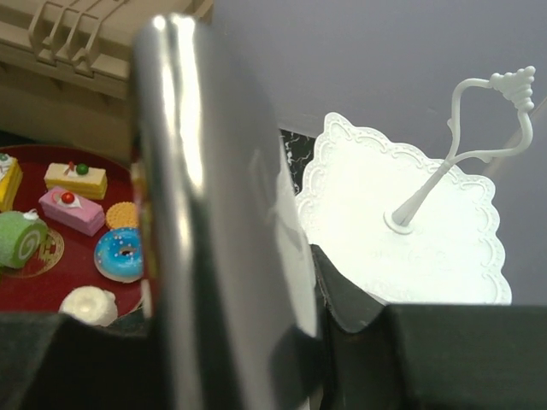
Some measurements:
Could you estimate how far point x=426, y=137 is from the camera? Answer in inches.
approximately 27 inches
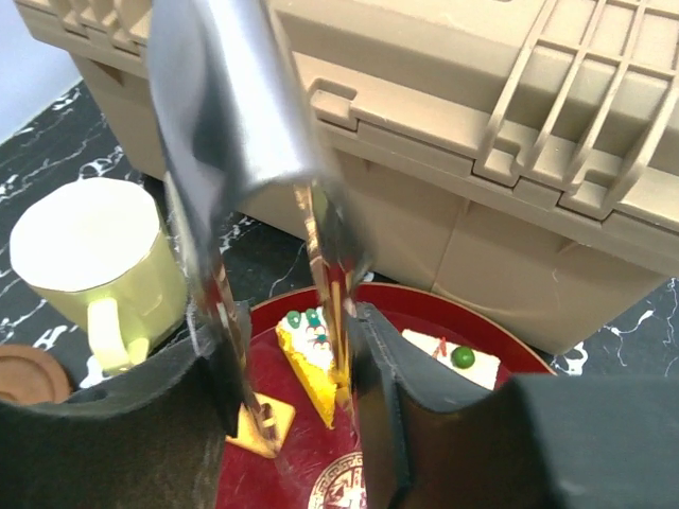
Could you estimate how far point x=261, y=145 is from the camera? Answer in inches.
approximately 3 inches
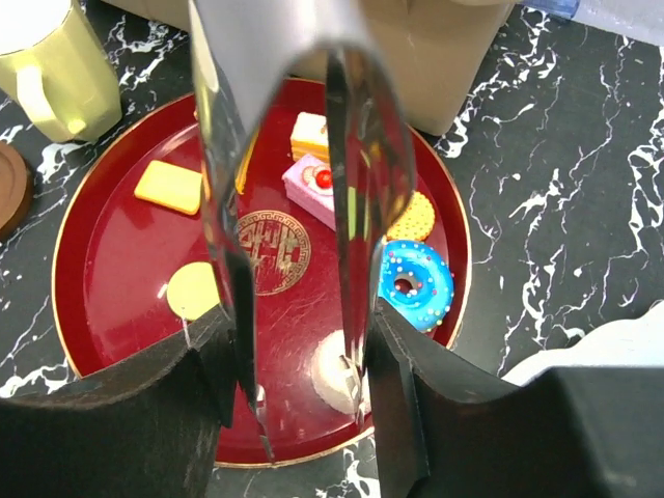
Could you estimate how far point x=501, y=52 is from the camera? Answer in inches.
approximately 17 inches
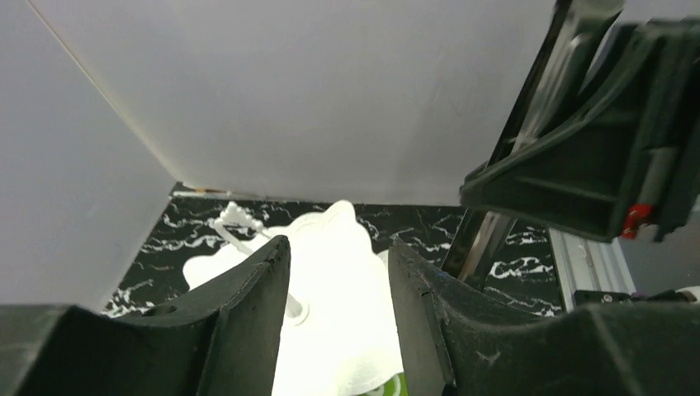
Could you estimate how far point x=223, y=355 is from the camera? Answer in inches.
approximately 3 inches
